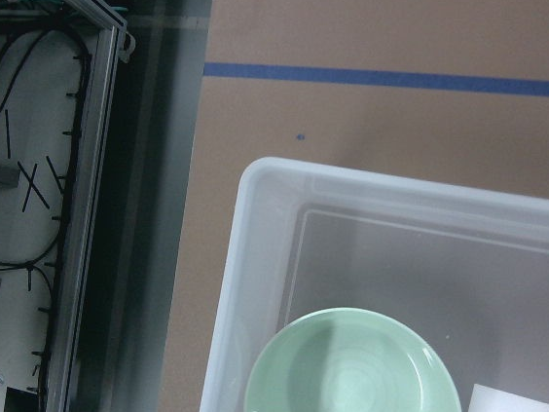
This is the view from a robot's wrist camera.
How far away from the viewer does the spot at pixel (161, 386) sit? Answer in a sentence. In this image, the depth of the spot at pixel (161, 386) is roughly 324 millimetres.
How far away from the viewer does the spot at pixel (533, 410) sit? Answer in a sentence. In this image, the depth of the spot at pixel (533, 410) is roughly 268 millimetres.
How far away from the viewer does the spot at pixel (500, 90) sit? Answer in a sentence. In this image, the depth of the spot at pixel (500, 90) is roughly 290 millimetres.
